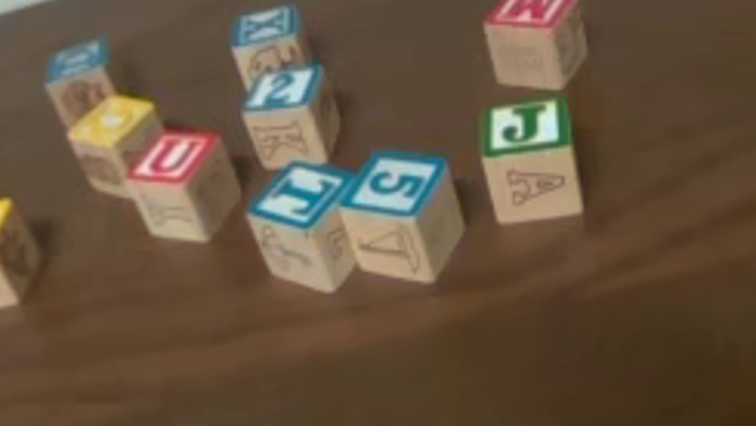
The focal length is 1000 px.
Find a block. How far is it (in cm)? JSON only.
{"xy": [538, 41], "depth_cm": 39.8}
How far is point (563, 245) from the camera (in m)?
0.336
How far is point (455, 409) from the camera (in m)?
0.294
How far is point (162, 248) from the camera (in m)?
0.396
